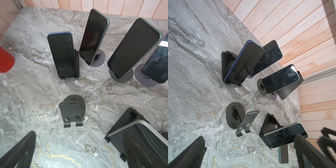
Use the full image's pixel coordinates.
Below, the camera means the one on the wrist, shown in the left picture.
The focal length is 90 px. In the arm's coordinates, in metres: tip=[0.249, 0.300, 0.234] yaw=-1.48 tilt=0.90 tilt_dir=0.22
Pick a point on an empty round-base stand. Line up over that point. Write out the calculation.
Empty round-base stand: at (72, 111)
Going straight down, the gripper lands at: (89, 129)
Error right in the picture ≈ -0.040 m
Error up in the picture ≈ 0.045 m
Picture right, in the arm's axes = (cos(yaw), sin(yaw)) = (cos(-1.48), sin(-1.48)) = (0.091, -0.996)
Picture up, in the arm's axes = (-sin(yaw), cos(yaw)) = (0.996, 0.091)
Move = error right · picture right + error up · picture up = -0.040 · (0.091, -0.996) + 0.045 · (0.996, 0.091) = (0.041, 0.044) m
Goal = tip + move = (0.249, 0.300) + (0.041, 0.044) = (0.290, 0.344) m
Length of the move = √(0.041² + 0.044²) = 0.060 m
Lined up before the move (within 0.02 m)? 0.060 ≥ 0.02, so no
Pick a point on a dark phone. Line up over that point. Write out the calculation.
Dark phone: at (139, 135)
Going straight down, the gripper lands at: (89, 129)
Error right in the picture ≈ 0.094 m
Error up in the picture ≈ -0.005 m
Picture right, in the arm's axes = (cos(yaw), sin(yaw)) = (cos(-1.48), sin(-1.48)) = (0.091, -0.996)
Picture up, in the arm's axes = (-sin(yaw), cos(yaw)) = (0.996, 0.091)
Move = error right · picture right + error up · picture up = 0.094 · (0.091, -0.996) + (-0.005) · (0.996, 0.091) = (0.004, -0.094) m
Goal = tip + move = (0.249, 0.300) + (0.004, -0.094) = (0.253, 0.206) m
Length of the move = √(0.004² + (-0.094)²) = 0.094 m
Lined up before the move (within 0.02 m)? 0.094 ≥ 0.02, so no
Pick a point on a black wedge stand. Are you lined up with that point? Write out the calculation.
Black wedge stand: at (124, 120)
Going straight down, the gripper lands at: (89, 129)
Error right in the picture ≈ 0.110 m
Error up in the picture ≈ 0.023 m
Picture right, in the arm's axes = (cos(yaw), sin(yaw)) = (cos(-1.48), sin(-1.48)) = (0.091, -0.996)
Picture up, in the arm's axes = (-sin(yaw), cos(yaw)) = (0.996, 0.091)
Move = error right · picture right + error up · picture up = 0.110 · (0.091, -0.996) + 0.023 · (0.996, 0.091) = (0.033, -0.107) m
Goal = tip + move = (0.249, 0.300) + (0.033, -0.107) = (0.282, 0.193) m
Length of the move = √(0.033² + (-0.107)²) = 0.112 m
Lined up (within 0.02 m)? 0.112 ≥ 0.02, so no
